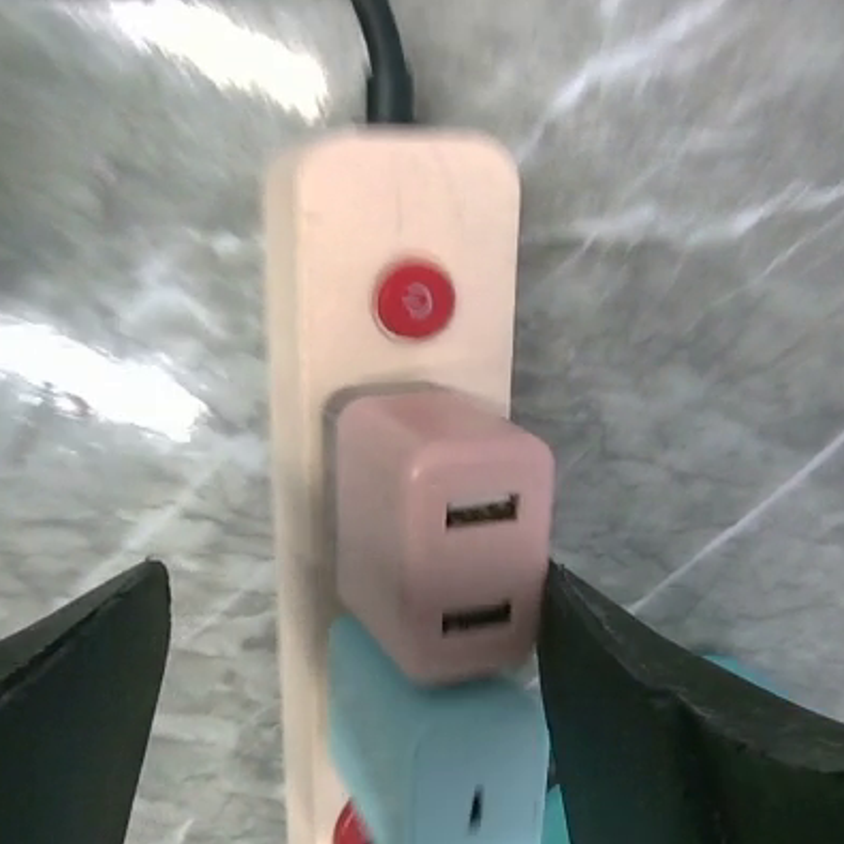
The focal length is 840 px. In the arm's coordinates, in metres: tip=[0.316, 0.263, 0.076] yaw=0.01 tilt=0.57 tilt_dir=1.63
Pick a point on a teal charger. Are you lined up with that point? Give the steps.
Teal charger: at (439, 763)
Where the gripper would land: (347, 582)
Error right in the picture ≈ 0.016 m
Error up in the picture ≈ -0.023 m
Picture right, in the arm's axes = (cos(yaw), sin(yaw)) = (cos(0.01), sin(0.01)) = (1.000, 0.010)
Picture up, in the arm's axes = (-sin(yaw), cos(yaw)) = (-0.010, 1.000)
Move = error right · picture right + error up · picture up = 0.016 · (1.000, 0.010) + (-0.023) · (-0.010, 1.000) = (0.016, -0.023) m
New position = tip + move = (0.316, 0.263) + (0.016, -0.023) = (0.332, 0.240) m
Length of the move = √(0.016² + (-0.023)²) = 0.028 m
Lined up (within 0.02 m)? 0.028 ≥ 0.02, so no
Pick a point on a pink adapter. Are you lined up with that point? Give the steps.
Pink adapter: at (443, 486)
Where the gripper would land: (347, 582)
Error right in the picture ≈ 0.015 m
Error up in the picture ≈ 0.024 m
Picture right, in the arm's axes = (cos(yaw), sin(yaw)) = (cos(0.01), sin(0.01)) = (1.000, 0.010)
Picture up, in the arm's axes = (-sin(yaw), cos(yaw)) = (-0.010, 1.000)
Move = error right · picture right + error up · picture up = 0.015 · (1.000, 0.010) + 0.024 · (-0.010, 1.000) = (0.015, 0.024) m
New position = tip + move = (0.316, 0.263) + (0.015, 0.024) = (0.331, 0.287) m
Length of the move = √(0.015² + 0.024²) = 0.028 m
Lined up (within 0.02 m)? 0.028 ≥ 0.02, so no
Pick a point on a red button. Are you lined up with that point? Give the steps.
Red button: at (415, 293)
Where the gripper would land: (347, 582)
Error right in the picture ≈ 0.011 m
Error up in the picture ≈ 0.048 m
Picture right, in the arm's axes = (cos(yaw), sin(yaw)) = (cos(0.01), sin(0.01)) = (1.000, 0.010)
Picture up, in the arm's axes = (-sin(yaw), cos(yaw)) = (-0.010, 1.000)
Move = error right · picture right + error up · picture up = 0.011 · (1.000, 0.010) + 0.048 · (-0.010, 1.000) = (0.011, 0.048) m
New position = tip + move = (0.316, 0.263) + (0.011, 0.048) = (0.327, 0.311) m
Length of the move = √(0.011² + 0.048²) = 0.049 m
Lined up (within 0.02 m)? 0.049 ≥ 0.02, so no
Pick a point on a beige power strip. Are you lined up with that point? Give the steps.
Beige power strip: at (387, 219)
Where the gripper would land: (347, 582)
Error right in the picture ≈ 0.006 m
Error up in the picture ≈ 0.062 m
Picture right, in the arm's axes = (cos(yaw), sin(yaw)) = (cos(0.01), sin(0.01)) = (1.000, 0.010)
Picture up, in the arm's axes = (-sin(yaw), cos(yaw)) = (-0.010, 1.000)
Move = error right · picture right + error up · picture up = 0.006 · (1.000, 0.010) + 0.062 · (-0.010, 1.000) = (0.005, 0.062) m
New position = tip + move = (0.316, 0.263) + (0.005, 0.062) = (0.321, 0.325) m
Length of the move = √(0.005² + 0.062²) = 0.062 m
Lined up (within 0.02 m)? 0.062 ≥ 0.02, so no
